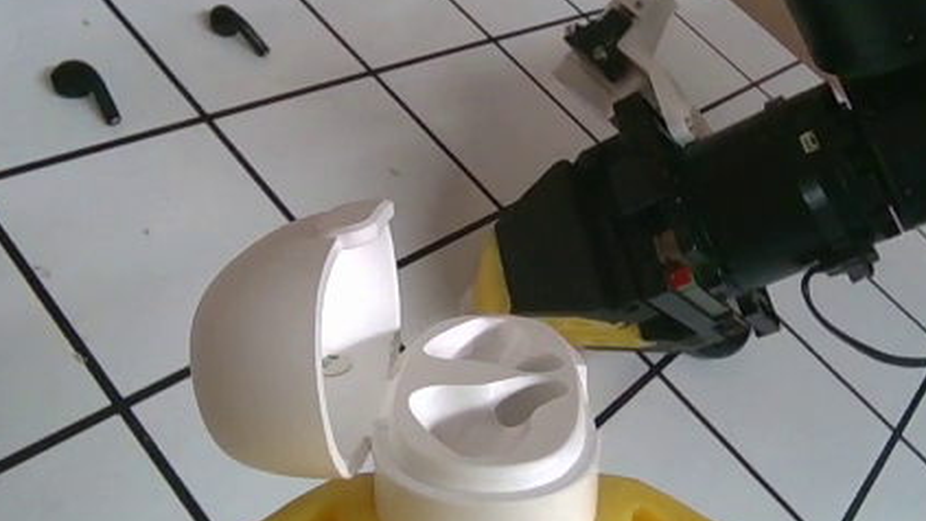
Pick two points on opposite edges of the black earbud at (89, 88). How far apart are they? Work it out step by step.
True size ≈ 2.8 cm
Opposite edges: (55, 68), (115, 104)
Apparent size = √((115 − 55)² + (104 − 68)²) = 70 px
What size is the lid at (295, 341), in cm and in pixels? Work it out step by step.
True size ≈ 2.7 cm
Opposite edges: (295, 222), (295, 473)
Apparent size = 473 − 222 = 251 px
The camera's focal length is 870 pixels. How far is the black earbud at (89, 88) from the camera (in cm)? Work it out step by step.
Distance from the camera = focal length × true size ÷ apparent size = 870 × 2.8 ÷ 70 = 34.8 cm
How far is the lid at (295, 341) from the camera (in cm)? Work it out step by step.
Distance from the camera = focal length × true size ÷ apparent size = 870 × 2.7 ÷ 251 = 9.4 cm
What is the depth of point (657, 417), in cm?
36.5
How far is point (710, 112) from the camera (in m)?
0.565
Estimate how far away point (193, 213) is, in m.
0.333
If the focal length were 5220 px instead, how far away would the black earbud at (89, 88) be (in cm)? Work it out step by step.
Distance from the camera = focal length × true size ÷ apparent size = 5220 × 2.8 ÷ 70 = 208.8 cm
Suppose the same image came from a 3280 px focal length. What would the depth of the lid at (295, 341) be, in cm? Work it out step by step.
Distance from the camera = focal length × true size ÷ apparent size = 3280 × 2.7 ÷ 251 = 35.3 cm
